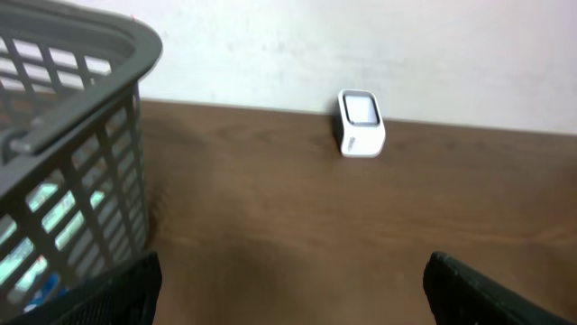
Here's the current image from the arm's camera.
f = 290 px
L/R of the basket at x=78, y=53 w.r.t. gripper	Left.
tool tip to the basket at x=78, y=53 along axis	213 mm.
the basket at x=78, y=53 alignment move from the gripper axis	195 mm left, then 45 mm up.
